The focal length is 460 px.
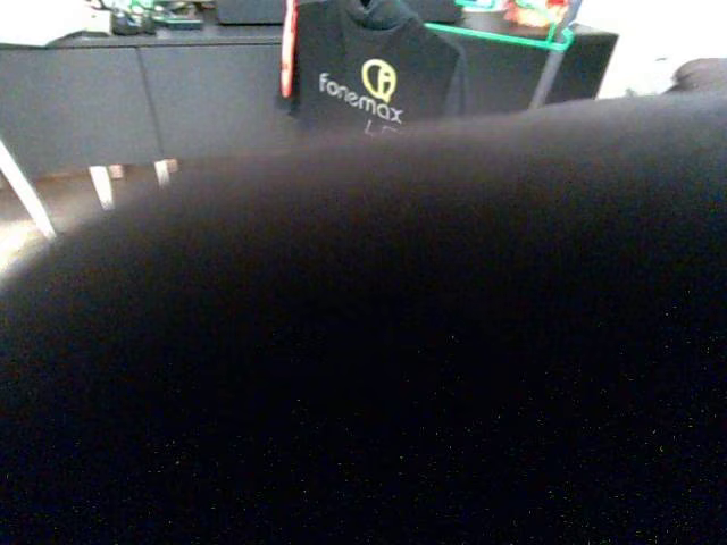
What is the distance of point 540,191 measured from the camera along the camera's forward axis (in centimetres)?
6.7

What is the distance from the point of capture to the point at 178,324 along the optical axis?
0.07 meters

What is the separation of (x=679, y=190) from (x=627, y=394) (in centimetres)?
3.0

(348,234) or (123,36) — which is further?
(123,36)

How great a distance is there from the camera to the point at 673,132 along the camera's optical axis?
0.07 meters

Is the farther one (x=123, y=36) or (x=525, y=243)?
(x=123, y=36)

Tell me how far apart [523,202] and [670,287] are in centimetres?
2.4

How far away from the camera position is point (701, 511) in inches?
2.26

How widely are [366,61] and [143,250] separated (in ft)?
2.80

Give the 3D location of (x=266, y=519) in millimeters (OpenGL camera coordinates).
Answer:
(-13, -34, -62)

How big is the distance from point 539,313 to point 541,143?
0.085 feet

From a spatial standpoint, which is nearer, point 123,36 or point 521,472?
point 521,472

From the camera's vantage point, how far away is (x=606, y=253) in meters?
0.07

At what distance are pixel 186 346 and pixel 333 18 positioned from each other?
890mm

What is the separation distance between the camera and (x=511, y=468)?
6.5 cm

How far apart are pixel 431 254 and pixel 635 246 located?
29 mm

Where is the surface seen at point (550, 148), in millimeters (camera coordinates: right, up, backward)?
(28, 18, -69)

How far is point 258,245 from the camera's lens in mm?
71

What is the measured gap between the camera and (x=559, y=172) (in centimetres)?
6.8

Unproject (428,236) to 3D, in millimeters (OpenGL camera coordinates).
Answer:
(10, 5, -72)

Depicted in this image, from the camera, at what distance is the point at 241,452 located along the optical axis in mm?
63
